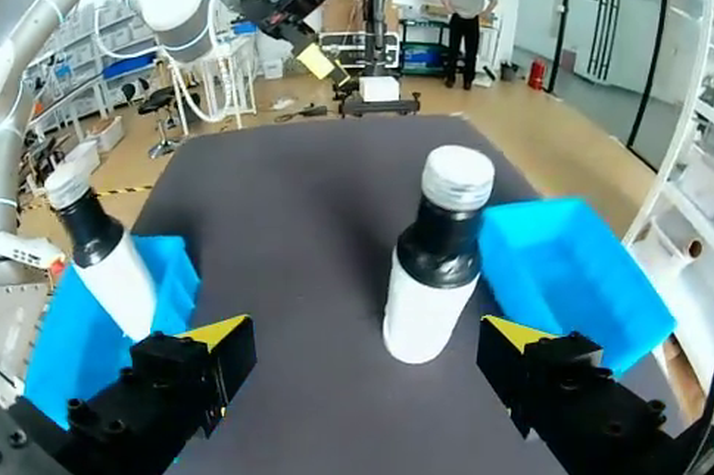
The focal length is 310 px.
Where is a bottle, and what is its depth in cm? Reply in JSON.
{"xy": [435, 259], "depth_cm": 19.1}
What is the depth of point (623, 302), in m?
0.281
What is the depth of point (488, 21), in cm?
361.9
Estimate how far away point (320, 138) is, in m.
0.601
